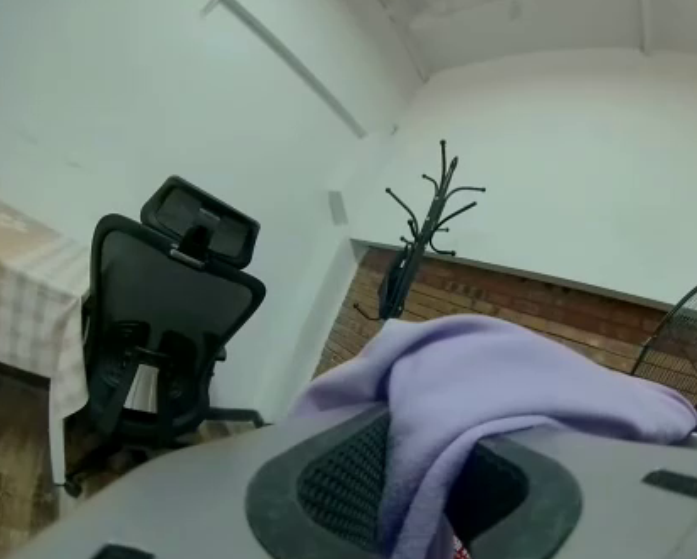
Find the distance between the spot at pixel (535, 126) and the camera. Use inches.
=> about 39 inches
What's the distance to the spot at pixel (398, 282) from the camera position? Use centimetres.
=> about 88 centimetres
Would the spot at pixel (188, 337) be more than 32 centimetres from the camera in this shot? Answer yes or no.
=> yes
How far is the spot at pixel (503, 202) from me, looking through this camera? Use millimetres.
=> about 993 millimetres
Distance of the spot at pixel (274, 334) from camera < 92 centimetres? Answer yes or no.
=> no
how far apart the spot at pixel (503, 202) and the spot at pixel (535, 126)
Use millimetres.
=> about 531 millimetres
